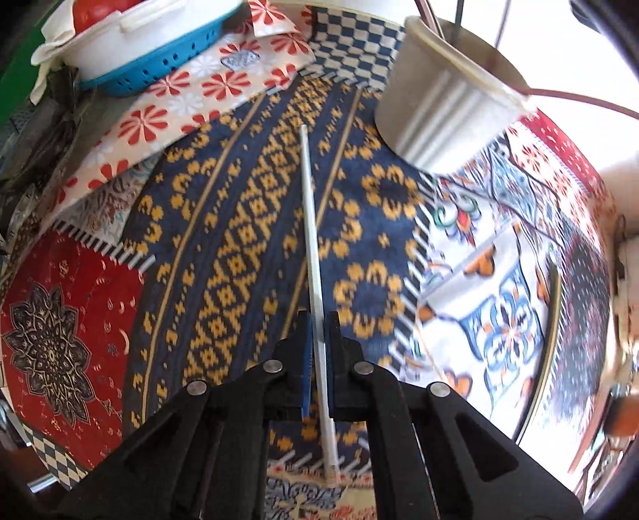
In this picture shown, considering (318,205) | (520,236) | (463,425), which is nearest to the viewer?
(463,425)

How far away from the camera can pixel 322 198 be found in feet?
0.471

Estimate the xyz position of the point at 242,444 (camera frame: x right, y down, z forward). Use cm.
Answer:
(-1.9, 4.6, 4.6)

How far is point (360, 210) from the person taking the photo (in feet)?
0.473

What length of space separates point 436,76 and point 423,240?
0.325ft

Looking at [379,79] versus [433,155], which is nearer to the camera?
[433,155]

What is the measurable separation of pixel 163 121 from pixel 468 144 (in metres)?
0.207

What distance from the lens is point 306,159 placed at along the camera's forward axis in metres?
0.146

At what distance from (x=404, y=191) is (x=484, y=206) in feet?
0.250

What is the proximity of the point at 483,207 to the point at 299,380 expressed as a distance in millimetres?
179

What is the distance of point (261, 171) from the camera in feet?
0.471

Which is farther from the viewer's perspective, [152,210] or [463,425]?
[152,210]

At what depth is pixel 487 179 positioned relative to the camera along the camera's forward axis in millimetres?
170

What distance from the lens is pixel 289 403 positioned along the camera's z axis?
0.216 feet

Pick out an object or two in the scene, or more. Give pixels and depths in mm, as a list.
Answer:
- patterned cloth [224,256]: 129 mm
- white chopstick [310,240]: 133 mm
- metal cup [435,116]: 109 mm

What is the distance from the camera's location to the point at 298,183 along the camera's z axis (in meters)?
0.144

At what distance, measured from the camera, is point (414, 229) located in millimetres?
147

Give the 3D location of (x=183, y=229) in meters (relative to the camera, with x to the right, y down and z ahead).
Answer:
(-0.081, -0.017, 0.129)
